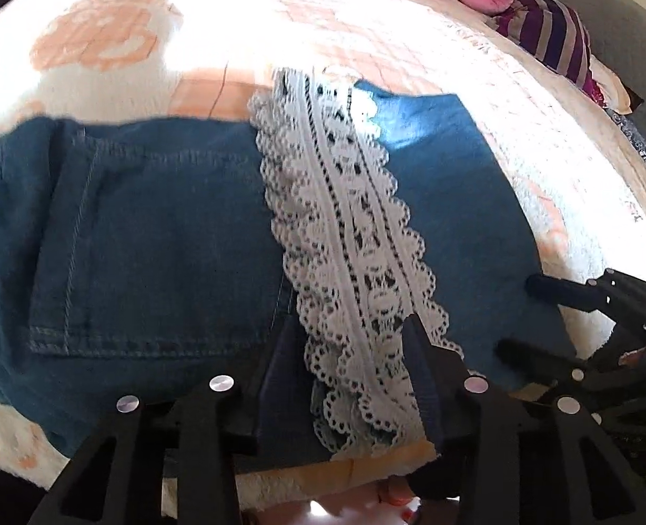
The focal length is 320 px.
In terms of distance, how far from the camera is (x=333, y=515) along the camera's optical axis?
448mm

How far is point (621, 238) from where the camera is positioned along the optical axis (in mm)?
266

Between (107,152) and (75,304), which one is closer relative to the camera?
(75,304)

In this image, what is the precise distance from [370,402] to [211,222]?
0.331 ft

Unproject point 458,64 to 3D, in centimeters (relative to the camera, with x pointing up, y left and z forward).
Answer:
(28.6, -19.3, 37.4)

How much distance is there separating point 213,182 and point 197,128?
0.041 metres

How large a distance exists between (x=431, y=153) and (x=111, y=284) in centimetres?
20.5

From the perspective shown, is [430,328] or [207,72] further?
[207,72]

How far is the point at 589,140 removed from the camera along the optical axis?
1.356 ft

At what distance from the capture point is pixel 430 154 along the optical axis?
0.206 m

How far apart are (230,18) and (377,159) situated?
0.917ft

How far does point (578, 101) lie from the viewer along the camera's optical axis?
596mm

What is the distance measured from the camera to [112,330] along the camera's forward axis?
9.9 centimetres

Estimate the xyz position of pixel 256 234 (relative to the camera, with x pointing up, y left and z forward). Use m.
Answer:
(0.012, 0.030, 0.144)

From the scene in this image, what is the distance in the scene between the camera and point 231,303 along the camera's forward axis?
0.127 metres

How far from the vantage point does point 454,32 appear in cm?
48.0

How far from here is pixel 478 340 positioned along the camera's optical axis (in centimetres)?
15.4

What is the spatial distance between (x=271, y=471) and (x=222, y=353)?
0.058 meters

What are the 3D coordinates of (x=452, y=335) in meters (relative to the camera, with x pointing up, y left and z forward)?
(-0.037, -0.064, 0.150)

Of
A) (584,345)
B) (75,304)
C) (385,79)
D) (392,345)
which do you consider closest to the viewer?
(75,304)

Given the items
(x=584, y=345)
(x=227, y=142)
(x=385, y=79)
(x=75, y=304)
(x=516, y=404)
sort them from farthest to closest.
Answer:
(x=385, y=79)
(x=584, y=345)
(x=227, y=142)
(x=75, y=304)
(x=516, y=404)

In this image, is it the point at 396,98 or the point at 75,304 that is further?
the point at 396,98

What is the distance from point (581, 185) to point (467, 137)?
20.8 centimetres
